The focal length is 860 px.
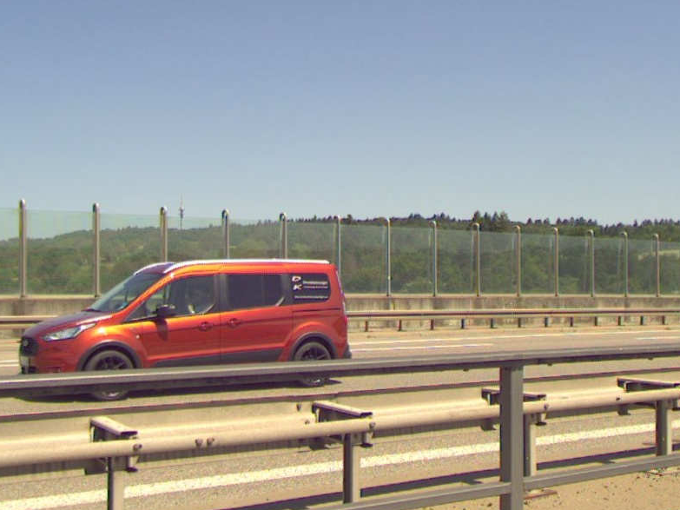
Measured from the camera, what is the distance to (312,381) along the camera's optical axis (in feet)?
40.5

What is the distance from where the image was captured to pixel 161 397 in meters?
10.4

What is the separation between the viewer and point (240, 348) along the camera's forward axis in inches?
473

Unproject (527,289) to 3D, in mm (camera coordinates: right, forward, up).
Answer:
(6980, 32455, -1266)

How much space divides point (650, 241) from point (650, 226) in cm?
59

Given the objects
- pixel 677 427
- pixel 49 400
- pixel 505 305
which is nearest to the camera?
pixel 677 427

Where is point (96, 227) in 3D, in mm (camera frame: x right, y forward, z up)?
(-6770, 23478, 732)

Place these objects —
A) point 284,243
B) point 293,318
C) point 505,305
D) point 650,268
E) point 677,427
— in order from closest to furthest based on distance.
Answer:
point 677,427 < point 293,318 < point 284,243 < point 505,305 < point 650,268

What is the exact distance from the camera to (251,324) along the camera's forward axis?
39.3ft

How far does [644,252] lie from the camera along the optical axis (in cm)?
3684

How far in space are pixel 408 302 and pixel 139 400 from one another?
190 inches

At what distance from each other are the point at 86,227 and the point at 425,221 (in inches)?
481

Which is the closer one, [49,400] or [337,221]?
[49,400]

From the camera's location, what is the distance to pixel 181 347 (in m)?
12.1

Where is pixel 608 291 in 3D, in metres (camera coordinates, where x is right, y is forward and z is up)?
(10.70, 34.89, -1.42)

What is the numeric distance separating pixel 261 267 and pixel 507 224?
20654 millimetres

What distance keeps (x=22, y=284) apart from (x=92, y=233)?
7.74 ft

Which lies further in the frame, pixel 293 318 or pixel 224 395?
pixel 293 318

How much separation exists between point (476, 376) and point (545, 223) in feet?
70.8

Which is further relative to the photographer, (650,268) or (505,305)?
(650,268)

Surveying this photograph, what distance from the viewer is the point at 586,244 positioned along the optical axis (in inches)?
1353

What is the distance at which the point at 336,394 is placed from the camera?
11.0 m

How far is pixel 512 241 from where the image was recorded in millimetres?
32312
